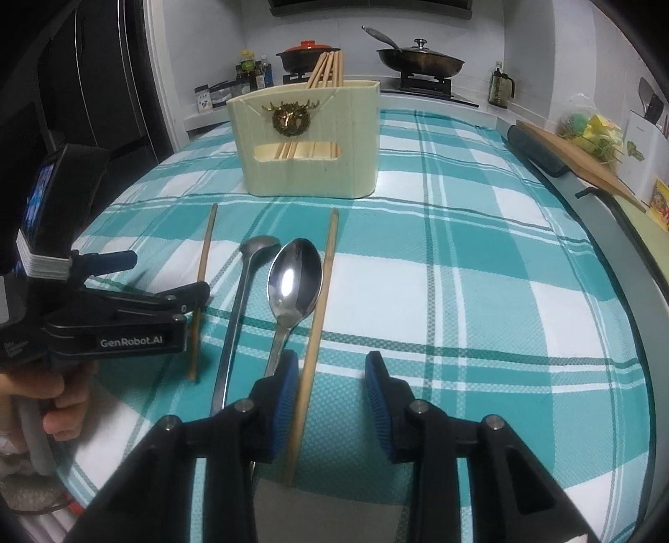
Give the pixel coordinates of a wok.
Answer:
(418, 58)

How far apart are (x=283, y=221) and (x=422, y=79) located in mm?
854

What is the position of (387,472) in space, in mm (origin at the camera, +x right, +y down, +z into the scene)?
(29, 94, 105)

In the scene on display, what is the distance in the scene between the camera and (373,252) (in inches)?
8.24

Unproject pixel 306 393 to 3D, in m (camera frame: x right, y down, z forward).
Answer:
(-0.013, 0.059, 0.136)

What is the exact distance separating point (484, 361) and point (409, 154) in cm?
33.6

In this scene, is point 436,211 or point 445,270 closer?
point 445,270

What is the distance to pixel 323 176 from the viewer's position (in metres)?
0.25

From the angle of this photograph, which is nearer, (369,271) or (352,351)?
(352,351)

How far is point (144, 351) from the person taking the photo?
0.334 ft

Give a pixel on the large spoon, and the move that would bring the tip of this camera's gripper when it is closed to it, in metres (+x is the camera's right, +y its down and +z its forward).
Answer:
[292,283], offset (-0.026, -0.040, 0.039)

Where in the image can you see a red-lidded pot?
(307, 54)

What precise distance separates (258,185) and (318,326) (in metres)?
0.20

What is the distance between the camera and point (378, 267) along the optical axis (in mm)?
199

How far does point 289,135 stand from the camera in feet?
0.72

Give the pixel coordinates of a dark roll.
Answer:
(535, 150)

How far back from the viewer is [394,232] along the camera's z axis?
226mm

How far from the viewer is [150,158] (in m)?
0.74

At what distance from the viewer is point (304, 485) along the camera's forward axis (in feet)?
0.34

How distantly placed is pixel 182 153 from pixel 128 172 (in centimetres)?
64.8

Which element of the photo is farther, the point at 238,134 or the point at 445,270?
the point at 238,134

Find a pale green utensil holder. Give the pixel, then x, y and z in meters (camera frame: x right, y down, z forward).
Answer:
(309, 142), at (-0.020, -0.145, 0.223)

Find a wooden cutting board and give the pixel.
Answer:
(577, 155)
